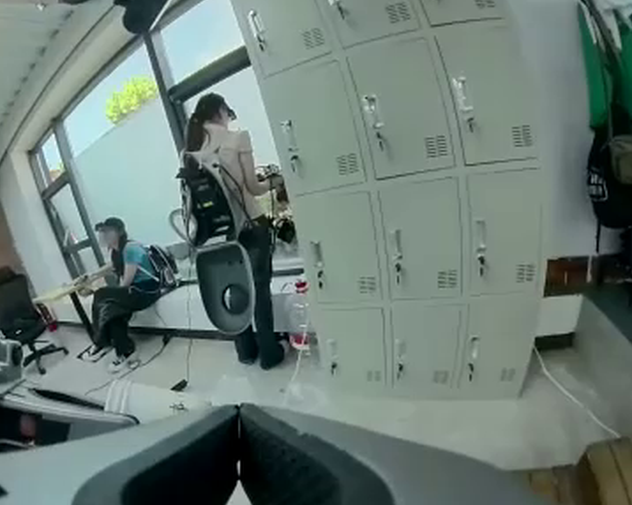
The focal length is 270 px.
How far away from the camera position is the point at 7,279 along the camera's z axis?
5.308ft

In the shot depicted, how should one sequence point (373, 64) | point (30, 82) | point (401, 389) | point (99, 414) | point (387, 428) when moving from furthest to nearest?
1. point (30, 82)
2. point (401, 389)
3. point (387, 428)
4. point (373, 64)
5. point (99, 414)

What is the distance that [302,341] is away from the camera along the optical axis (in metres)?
1.413

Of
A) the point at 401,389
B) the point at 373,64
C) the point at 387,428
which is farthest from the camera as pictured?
the point at 401,389

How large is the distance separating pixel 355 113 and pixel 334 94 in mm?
99

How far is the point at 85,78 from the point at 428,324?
3.332 meters

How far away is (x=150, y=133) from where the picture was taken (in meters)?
1.877

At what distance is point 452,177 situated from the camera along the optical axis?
2.926 feet

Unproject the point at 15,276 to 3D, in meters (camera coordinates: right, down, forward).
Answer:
(-3.195, 0.186, 1.700)

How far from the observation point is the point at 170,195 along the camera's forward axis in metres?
2.026

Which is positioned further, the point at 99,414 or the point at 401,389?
the point at 401,389

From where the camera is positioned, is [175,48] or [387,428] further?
[175,48]

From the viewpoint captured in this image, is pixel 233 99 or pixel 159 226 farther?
pixel 159 226

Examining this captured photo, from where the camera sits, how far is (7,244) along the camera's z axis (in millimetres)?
2348

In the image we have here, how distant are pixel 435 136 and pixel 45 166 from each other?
4.216 meters

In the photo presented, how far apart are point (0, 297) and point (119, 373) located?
1780mm

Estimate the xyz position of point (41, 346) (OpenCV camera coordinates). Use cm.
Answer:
(-307.5, 106.5, 187.7)

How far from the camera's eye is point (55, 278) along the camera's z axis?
2.503 meters

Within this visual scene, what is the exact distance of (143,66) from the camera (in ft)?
5.571

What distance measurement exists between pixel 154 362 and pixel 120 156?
194.2 cm

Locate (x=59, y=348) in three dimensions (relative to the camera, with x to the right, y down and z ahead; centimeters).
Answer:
(-273.3, 103.7, 189.7)

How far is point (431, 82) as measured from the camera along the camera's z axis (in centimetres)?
81.2

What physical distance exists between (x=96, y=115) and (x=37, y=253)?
2.199 meters
